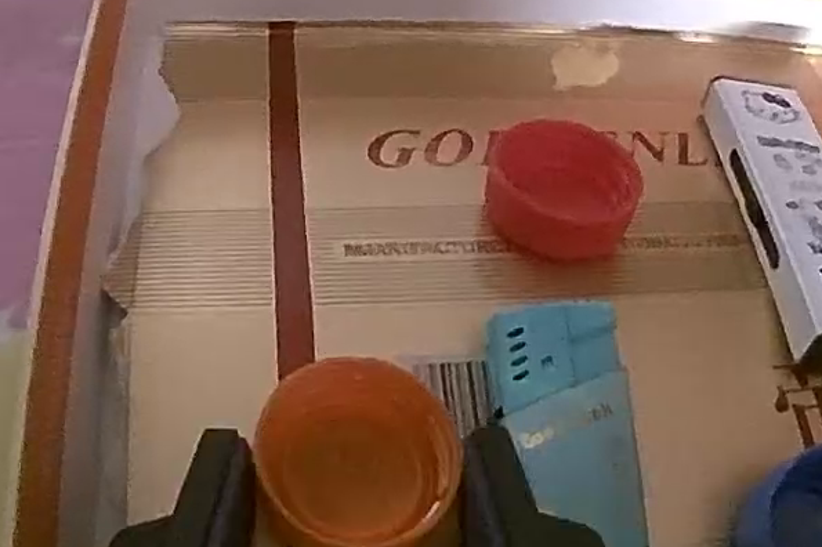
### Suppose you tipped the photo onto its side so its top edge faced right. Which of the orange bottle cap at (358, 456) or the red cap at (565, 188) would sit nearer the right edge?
the red cap

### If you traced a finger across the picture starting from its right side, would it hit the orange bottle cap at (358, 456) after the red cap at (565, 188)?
yes

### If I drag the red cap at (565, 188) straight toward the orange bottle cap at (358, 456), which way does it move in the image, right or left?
left

